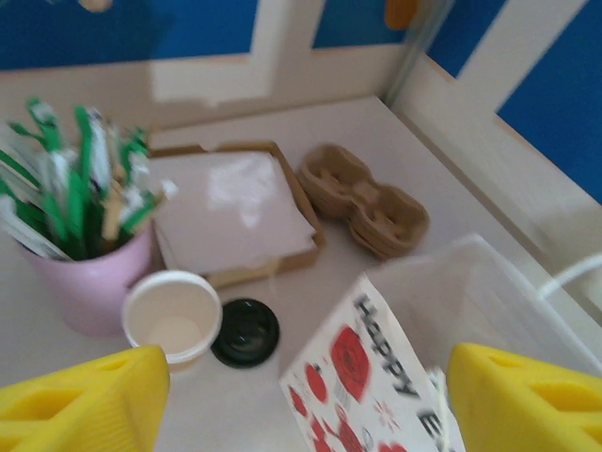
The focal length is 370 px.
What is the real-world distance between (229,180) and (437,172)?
451 mm

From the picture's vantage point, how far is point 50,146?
296 mm

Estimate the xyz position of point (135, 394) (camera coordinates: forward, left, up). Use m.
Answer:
(0.079, 0.036, -0.036)

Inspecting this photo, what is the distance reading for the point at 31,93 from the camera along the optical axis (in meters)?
0.48

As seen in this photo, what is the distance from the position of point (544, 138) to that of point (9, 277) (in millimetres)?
849

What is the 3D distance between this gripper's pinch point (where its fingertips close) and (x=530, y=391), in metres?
0.05

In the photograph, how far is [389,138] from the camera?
0.80 metres

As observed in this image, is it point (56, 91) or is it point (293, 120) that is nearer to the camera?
point (56, 91)

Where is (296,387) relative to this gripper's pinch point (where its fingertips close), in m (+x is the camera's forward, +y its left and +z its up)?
(0.294, 0.007, -0.135)

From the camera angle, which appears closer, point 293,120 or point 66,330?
point 66,330

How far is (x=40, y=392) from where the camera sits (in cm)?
7.1

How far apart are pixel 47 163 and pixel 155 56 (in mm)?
315

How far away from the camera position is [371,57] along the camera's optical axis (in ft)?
2.58

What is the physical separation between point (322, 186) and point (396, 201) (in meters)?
0.13

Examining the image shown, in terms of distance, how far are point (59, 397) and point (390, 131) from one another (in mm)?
816

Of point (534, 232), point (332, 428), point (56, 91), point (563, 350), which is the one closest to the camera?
point (563, 350)

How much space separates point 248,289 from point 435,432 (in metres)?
0.33

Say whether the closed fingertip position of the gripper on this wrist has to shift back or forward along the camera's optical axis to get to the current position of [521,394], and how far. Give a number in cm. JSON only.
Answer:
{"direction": "back", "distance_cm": 2.7}

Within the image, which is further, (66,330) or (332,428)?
(66,330)

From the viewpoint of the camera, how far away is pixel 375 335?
0.783ft

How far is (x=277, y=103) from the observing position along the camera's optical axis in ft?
2.43

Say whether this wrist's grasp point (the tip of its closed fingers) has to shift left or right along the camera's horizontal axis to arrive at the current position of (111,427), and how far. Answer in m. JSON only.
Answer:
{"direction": "left", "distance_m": 0.038}

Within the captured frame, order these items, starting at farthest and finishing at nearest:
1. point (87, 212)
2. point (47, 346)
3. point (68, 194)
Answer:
point (47, 346) → point (87, 212) → point (68, 194)

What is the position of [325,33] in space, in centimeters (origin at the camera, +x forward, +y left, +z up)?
(66.8, -4.4, 34.8)

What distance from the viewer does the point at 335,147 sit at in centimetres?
59.5

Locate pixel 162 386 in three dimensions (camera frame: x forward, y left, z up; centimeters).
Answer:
(9.2, 3.5, -4.0)

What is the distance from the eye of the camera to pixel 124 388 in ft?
0.24
